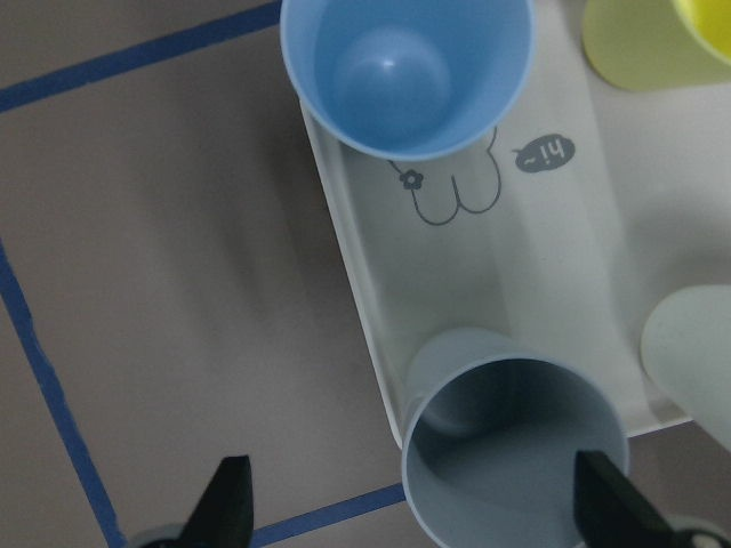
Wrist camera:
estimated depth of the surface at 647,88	0.223 meters
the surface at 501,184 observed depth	0.246 meters
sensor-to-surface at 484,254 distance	0.249 meters
